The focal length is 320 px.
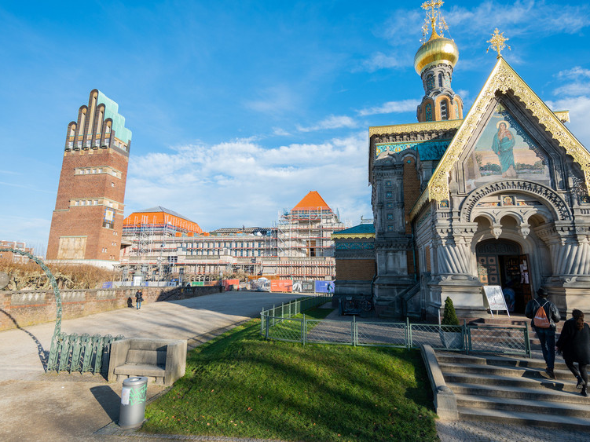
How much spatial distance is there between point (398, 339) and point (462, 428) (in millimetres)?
4318

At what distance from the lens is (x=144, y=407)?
6.79 metres

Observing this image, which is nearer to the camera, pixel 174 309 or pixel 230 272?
pixel 174 309

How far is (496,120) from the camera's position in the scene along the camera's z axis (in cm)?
1350

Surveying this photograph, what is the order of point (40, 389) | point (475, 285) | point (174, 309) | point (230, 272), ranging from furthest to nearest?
point (230, 272)
point (174, 309)
point (475, 285)
point (40, 389)

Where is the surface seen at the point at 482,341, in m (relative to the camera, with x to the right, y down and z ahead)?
(6.07, 3.88, 10.15)

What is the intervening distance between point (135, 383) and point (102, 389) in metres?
2.90

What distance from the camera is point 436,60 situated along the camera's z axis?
26.4m

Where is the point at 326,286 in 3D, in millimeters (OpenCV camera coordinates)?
(4852, 9851, 48123)

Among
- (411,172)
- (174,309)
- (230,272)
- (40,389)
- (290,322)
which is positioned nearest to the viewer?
(40,389)

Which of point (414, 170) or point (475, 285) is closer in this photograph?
point (475, 285)

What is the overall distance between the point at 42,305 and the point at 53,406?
14382 mm

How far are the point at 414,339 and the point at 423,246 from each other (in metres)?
6.81

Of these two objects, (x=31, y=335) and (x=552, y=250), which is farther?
(x=31, y=335)

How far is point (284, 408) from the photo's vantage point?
706 centimetres

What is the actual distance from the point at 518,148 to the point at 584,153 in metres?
2.23

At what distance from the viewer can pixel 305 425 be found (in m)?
6.42

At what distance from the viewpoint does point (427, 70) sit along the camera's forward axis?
88.5 feet

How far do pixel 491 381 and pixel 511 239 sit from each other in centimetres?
872

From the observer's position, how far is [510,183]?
12.6 m

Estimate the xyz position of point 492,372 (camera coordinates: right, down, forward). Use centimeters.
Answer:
(491, 376, 781)

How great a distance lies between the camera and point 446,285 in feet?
39.4

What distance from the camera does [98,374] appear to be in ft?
32.1
